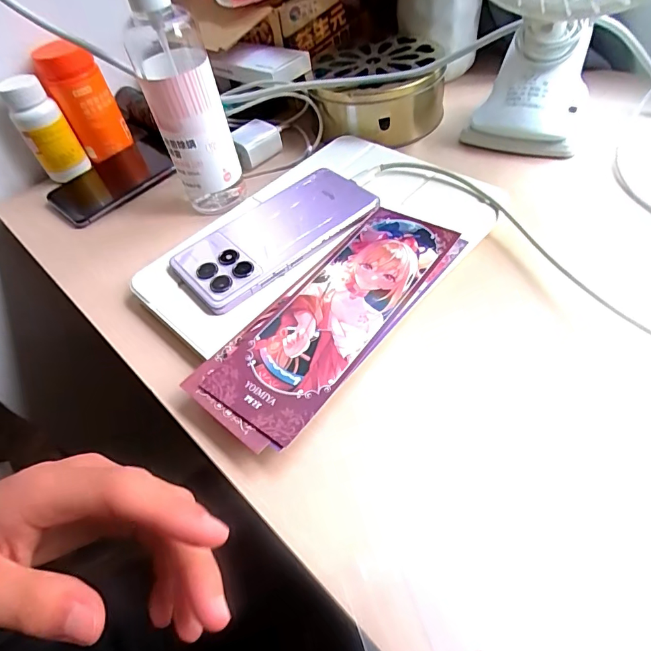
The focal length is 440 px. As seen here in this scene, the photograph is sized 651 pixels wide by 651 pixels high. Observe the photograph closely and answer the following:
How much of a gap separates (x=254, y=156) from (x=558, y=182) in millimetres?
276

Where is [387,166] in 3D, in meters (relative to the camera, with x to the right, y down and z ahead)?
(0.053, -0.134, 0.370)

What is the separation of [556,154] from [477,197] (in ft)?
0.338

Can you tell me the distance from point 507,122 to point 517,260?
0.136m

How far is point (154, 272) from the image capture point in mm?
333

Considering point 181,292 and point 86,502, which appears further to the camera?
point 181,292

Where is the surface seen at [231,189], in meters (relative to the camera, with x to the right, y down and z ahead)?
(-0.088, -0.127, 0.410)

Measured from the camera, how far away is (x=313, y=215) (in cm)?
34.1

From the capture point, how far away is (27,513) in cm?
17.2

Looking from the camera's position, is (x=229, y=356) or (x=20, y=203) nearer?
(x=229, y=356)

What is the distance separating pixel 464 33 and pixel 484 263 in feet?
0.945

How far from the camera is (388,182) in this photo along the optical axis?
14.35 inches

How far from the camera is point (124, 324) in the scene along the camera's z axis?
33.3cm

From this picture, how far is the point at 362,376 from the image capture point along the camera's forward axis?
271 mm

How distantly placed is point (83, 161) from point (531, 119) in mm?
433

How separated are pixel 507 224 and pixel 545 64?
0.154 metres

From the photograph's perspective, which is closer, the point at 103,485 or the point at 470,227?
the point at 103,485

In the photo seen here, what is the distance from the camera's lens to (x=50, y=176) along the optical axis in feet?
1.520

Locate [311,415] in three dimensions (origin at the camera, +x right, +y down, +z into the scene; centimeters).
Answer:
(-0.8, 4.9, 23.9)

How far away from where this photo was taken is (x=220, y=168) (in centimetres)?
36.3

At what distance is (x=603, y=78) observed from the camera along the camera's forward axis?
457 mm

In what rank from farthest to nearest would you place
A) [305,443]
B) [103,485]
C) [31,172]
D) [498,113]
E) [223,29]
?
[31,172] > [223,29] > [498,113] > [305,443] > [103,485]

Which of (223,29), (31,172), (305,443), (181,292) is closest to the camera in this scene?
(305,443)
